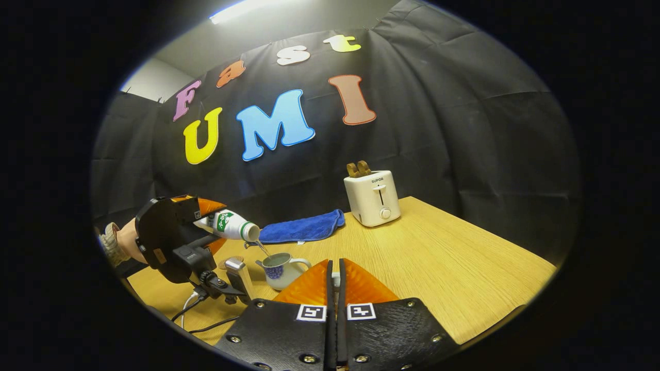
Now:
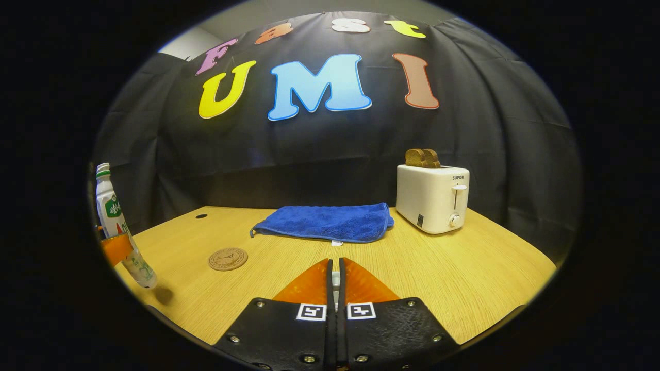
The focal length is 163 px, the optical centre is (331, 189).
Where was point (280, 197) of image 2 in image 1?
[264, 218]
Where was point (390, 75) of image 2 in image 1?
[328, 101]
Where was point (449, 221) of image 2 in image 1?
[380, 215]
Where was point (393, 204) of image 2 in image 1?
[348, 208]
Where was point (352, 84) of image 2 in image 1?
[298, 119]
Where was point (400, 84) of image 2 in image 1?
[338, 107]
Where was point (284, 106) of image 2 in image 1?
[252, 148]
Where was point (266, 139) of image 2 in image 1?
[245, 176]
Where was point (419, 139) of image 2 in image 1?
[363, 150]
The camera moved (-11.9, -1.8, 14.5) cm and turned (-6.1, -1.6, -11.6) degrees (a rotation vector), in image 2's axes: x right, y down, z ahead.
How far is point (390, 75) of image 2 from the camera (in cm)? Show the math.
Same point in image 1: (328, 101)
Lens distortion: too large to triangulate
Depth by eye: about 42.8 cm
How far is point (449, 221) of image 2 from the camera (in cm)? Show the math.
Same point in image 1: (380, 215)
Lens distortion: too large to triangulate
Depth by eye: about 27.6 cm
